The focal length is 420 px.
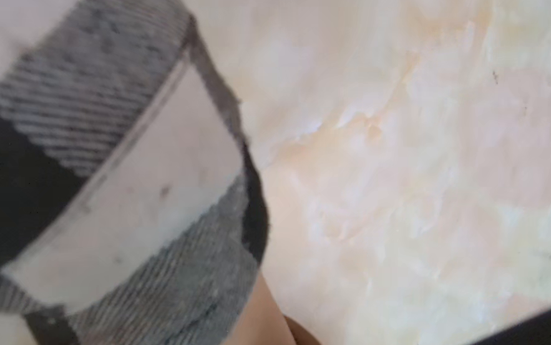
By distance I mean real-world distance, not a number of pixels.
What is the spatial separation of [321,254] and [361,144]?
4.2 centimetres

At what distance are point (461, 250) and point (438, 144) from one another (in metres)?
0.058

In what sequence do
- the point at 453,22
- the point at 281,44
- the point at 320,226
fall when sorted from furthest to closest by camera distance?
1. the point at 453,22
2. the point at 320,226
3. the point at 281,44

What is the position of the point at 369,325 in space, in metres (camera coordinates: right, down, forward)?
(0.039, 0.063, 0.189)

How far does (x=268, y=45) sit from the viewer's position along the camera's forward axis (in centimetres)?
13.8

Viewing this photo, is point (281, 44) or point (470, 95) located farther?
point (470, 95)

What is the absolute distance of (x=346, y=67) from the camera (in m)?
0.163

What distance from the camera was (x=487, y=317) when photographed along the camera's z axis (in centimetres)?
26.3

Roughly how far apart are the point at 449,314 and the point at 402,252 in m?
0.059

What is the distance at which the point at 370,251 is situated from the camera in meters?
0.184

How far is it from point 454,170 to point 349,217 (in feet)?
0.235

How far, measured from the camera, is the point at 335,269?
0.170 meters

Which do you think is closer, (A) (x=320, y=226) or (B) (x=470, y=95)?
(A) (x=320, y=226)

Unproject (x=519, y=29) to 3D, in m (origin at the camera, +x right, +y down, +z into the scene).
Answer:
(0.110, -0.060, 0.243)

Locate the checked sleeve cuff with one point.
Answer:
[149, 269]

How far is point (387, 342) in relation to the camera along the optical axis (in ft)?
0.659

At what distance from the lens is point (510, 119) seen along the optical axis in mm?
249

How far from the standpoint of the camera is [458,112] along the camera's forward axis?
217 millimetres
